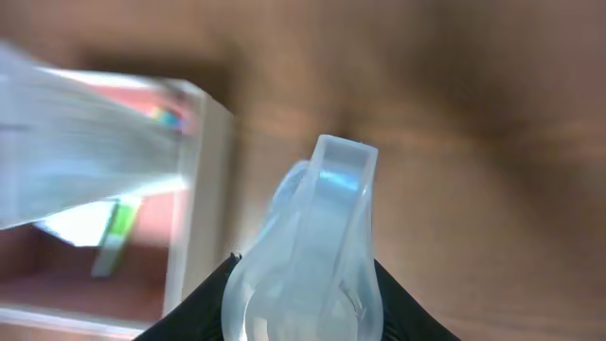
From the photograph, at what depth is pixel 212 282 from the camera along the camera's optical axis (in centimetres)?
8.3

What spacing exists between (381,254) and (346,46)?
0.23 meters

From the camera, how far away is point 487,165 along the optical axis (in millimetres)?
317

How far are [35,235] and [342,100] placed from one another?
34.5 centimetres

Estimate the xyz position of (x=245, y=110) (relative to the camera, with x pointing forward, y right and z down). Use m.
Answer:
(0.342, -0.061, -0.065)

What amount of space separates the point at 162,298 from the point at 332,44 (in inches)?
12.86

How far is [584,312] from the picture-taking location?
0.972 feet

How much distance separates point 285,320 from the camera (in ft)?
0.27

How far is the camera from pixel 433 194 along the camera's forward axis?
31.8 centimetres

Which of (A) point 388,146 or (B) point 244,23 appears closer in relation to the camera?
(A) point 388,146

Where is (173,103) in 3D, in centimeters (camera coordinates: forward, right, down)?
(29.2, -12.1, -6.2)

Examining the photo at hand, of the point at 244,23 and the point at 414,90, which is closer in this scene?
the point at 414,90

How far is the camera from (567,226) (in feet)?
1.00

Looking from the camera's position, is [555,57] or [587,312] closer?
[587,312]

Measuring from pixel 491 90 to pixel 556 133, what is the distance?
0.254 feet

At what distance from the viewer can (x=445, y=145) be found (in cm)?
32.2

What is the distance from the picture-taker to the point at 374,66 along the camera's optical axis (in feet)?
1.10
